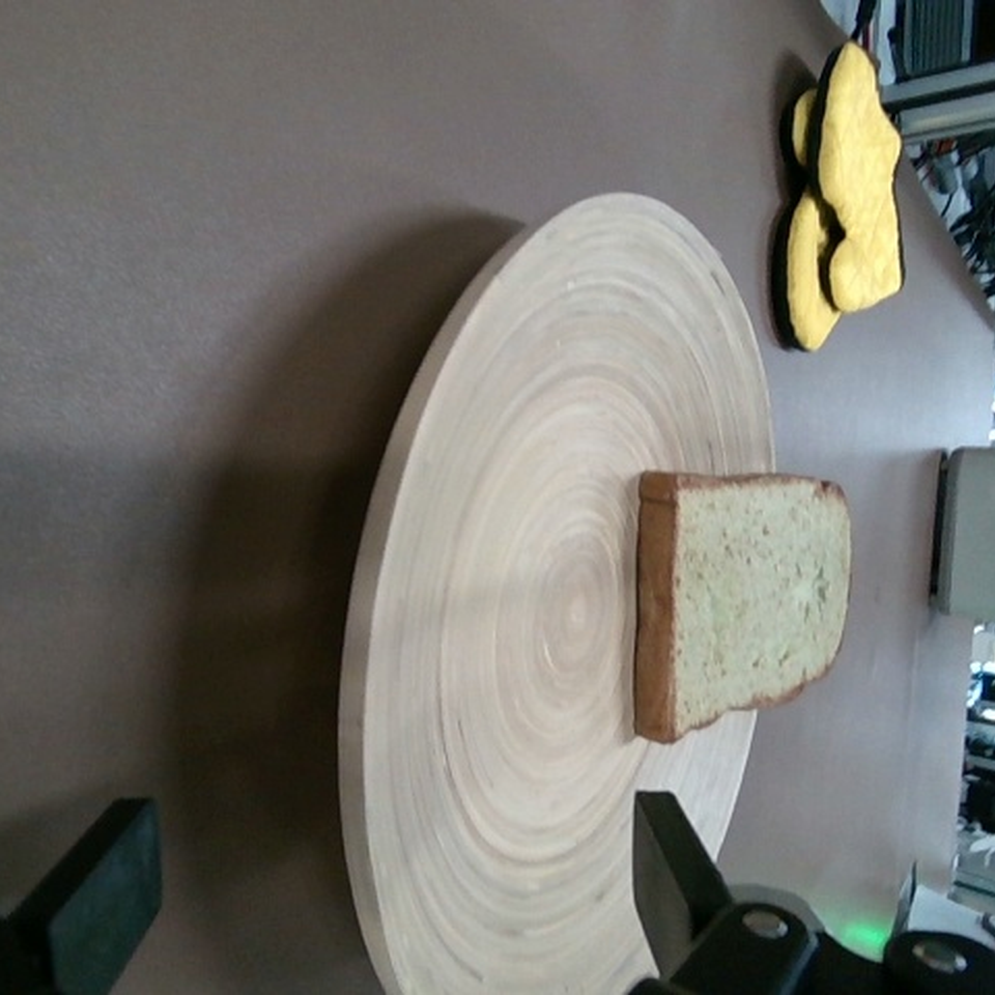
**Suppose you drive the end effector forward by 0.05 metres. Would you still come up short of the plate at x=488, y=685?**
yes

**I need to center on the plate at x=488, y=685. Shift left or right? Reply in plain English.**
From the hand's current position, the plate at x=488, y=685 is to the right.

